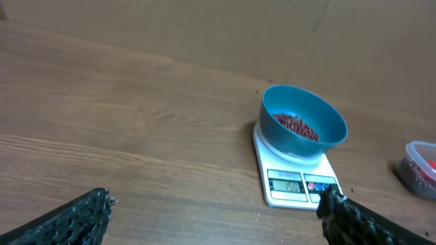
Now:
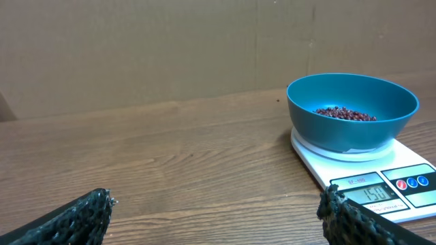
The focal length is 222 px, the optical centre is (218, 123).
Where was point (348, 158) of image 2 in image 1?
[286, 158]
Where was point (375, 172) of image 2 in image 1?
[299, 173]
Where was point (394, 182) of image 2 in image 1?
[307, 183]
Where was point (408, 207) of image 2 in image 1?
[307, 201]
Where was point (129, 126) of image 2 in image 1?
[122, 70]
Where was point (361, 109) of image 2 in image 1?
[312, 124]
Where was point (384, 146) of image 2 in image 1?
[314, 157]
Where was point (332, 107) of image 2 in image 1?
[293, 116]
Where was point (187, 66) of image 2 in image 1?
[190, 32]
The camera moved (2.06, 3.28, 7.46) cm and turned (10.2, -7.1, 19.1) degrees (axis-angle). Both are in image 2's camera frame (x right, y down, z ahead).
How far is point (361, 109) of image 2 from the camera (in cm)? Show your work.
Same point in image 1: (312, 124)
Lens distortion: small
Corrected for the turn = (312, 124) rotated by (-10.2, 7.1, -19.1) degrees = (348, 127)
Disparity in y = 127 - 109 = 18 px
Pixels from centre = 127 - 123 = 4 px
Depth = (focal length · move down - pixels from centre · move ahead) / disparity = (222 · 3.28 - 4 · 7.46) / 18 = (728.16 - 29.84) / 18 = 698.32 / 18 = 38.8 cm
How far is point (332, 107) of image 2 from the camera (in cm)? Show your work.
Same point in image 1: (293, 116)
Lens distortion: small
Corrected for the turn = (293, 116) rotated by (-10.2, 7.1, -19.1) degrees = (325, 125)
Disparity in y = 125 - 107 = 18 px
Pixels from centre = 125 - 123 = 2 px
Depth = (focal length · move down - pixels from centre · move ahead) / disparity = (222 · 3.28 - 2 · 7.46) / 18 = (728.16 - 14.92) / 18 = 713.24 / 18 = 39.6 cm
